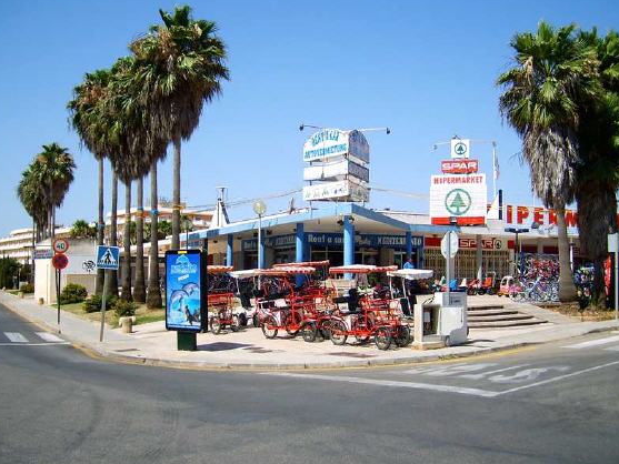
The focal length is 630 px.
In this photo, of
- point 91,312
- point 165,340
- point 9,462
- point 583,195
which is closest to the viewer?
point 9,462

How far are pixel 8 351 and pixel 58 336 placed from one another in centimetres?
547

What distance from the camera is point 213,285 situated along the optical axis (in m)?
30.1

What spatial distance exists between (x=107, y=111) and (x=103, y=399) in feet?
86.6

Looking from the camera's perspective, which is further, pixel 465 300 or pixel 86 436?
pixel 465 300

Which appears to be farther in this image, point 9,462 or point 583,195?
point 583,195

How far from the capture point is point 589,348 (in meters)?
17.1

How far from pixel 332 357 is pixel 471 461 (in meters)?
8.85

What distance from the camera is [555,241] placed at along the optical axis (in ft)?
152

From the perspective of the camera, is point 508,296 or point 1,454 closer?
point 1,454

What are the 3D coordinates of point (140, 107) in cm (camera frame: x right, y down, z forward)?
(-819, -605, 3049)

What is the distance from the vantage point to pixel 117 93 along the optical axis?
107 ft

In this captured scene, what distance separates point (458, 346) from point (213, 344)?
7049 millimetres

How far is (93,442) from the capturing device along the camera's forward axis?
23.9ft

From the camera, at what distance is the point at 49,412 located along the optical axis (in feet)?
29.4

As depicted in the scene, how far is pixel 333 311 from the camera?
62.1ft

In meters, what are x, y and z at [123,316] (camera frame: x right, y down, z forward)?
(-7.74, 3.55, 26.09)

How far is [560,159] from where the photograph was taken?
25068 mm

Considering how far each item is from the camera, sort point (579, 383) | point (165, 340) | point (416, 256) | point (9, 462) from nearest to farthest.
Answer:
point (9, 462) → point (579, 383) → point (165, 340) → point (416, 256)

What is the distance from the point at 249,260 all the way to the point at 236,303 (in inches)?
710

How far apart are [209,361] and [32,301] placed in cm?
4184

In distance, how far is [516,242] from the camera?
4189 centimetres

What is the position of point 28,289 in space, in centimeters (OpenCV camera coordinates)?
(-2815, 573, 6260)
